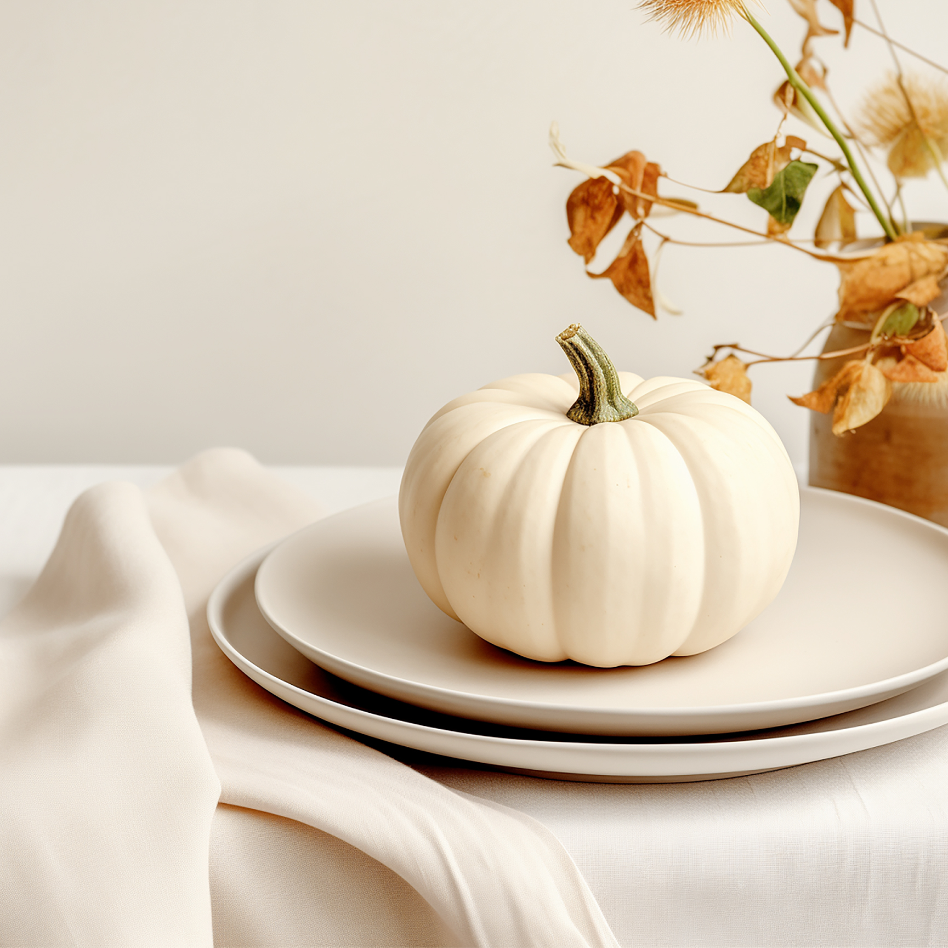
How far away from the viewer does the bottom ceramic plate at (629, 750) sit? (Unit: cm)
about 47.7 cm
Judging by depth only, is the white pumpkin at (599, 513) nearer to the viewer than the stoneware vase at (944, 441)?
yes
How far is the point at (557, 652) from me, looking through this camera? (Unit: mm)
about 517 mm
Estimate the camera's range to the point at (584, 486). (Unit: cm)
about 49.9 cm
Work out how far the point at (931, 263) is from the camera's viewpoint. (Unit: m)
about 0.632 m
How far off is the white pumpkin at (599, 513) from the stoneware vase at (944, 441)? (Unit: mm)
about 235 mm
